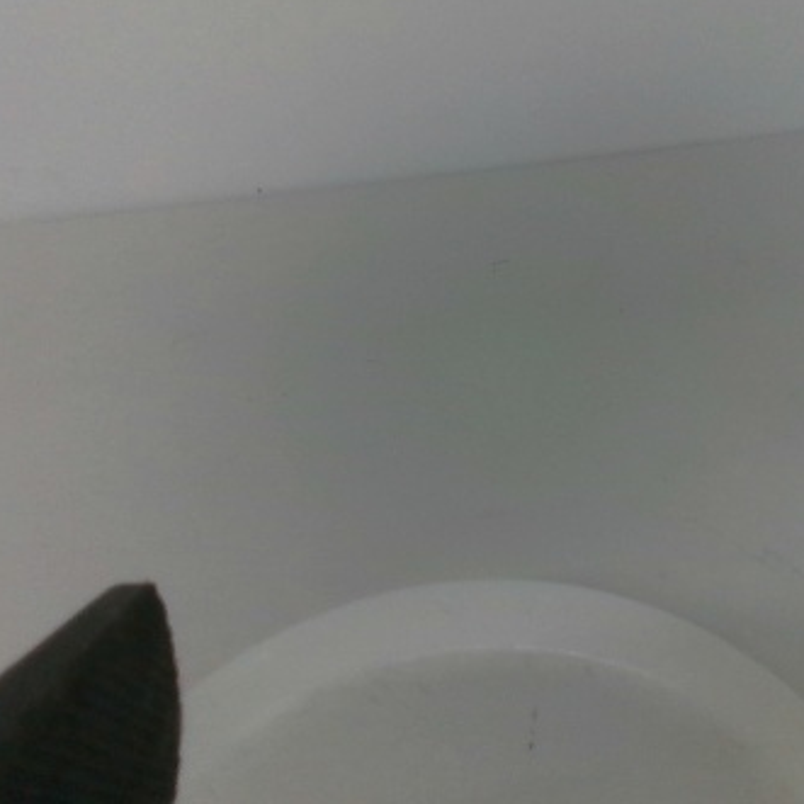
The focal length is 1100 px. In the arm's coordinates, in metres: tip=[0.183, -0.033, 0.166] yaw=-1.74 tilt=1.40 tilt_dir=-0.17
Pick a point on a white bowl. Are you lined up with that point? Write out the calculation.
White bowl: pixel (508, 708)
Where the gripper would land if it went straight down: below the image
Offset right in the image ≈ 0.000 m
Offset up in the image ≈ 0.128 m
Image right, in the arm's axes = (cos(yaw), sin(yaw)) = (cos(-1.74), sin(-1.74)) = (-0.168, -0.986)
Image up, in the arm's axes = (-sin(yaw), cos(yaw)) = (0.986, -0.168)
Move = offset right × image right + offset up × image up = 0.000 × (-0.168, -0.986) + 0.128 × (0.986, -0.168) = (0.126, -0.022) m
Goal = tip + move = (0.183, -0.033) + (0.126, -0.022) = (0.309, -0.055) m
Distance to move = √(0.126² + (-0.022)²) = 0.128 m
Lined up (within 0.02 m)? 0.128 ≥ 0.02, so no
